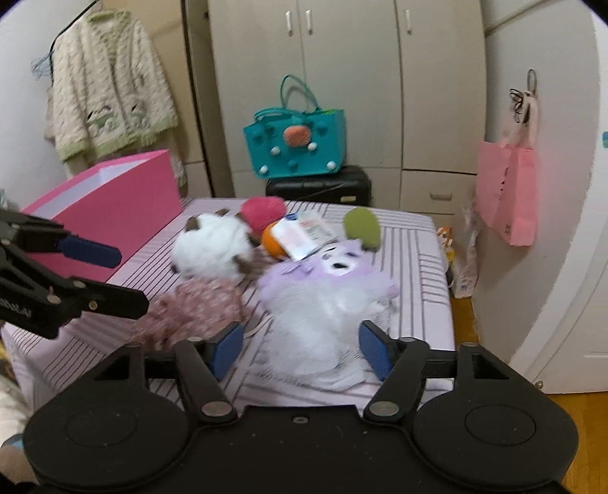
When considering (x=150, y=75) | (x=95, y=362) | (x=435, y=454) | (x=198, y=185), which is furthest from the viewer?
(x=198, y=185)

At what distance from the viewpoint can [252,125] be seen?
2.642 ft

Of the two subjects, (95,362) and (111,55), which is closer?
(95,362)

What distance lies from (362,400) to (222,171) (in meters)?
1.321

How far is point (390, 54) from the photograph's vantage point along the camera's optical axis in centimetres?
74.9

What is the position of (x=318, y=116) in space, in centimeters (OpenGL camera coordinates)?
(5.5, 43.3, -76.2)

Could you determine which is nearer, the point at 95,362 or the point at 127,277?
the point at 95,362

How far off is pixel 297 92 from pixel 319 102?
0.085 meters

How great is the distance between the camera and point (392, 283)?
0.666ft

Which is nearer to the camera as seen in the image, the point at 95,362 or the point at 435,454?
the point at 435,454

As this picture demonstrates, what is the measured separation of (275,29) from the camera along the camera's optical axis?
750 millimetres

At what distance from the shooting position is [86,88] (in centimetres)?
64.0

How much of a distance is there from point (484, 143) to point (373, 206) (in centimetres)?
51.4

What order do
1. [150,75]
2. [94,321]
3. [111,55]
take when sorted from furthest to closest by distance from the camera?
[150,75]
[111,55]
[94,321]

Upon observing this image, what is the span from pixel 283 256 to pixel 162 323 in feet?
0.419

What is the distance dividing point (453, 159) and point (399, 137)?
234mm

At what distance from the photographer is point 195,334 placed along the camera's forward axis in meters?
0.172

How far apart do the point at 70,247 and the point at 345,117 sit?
97.3cm

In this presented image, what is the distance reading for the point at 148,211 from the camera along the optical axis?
0.357 metres

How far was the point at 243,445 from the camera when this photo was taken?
0.048m

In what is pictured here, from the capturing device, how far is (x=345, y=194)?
86.6 centimetres

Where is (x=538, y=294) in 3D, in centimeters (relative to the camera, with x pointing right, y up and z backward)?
(59.8, -8.1, -51.8)

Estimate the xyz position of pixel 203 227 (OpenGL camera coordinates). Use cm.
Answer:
(-8.5, 3.1, -23.8)
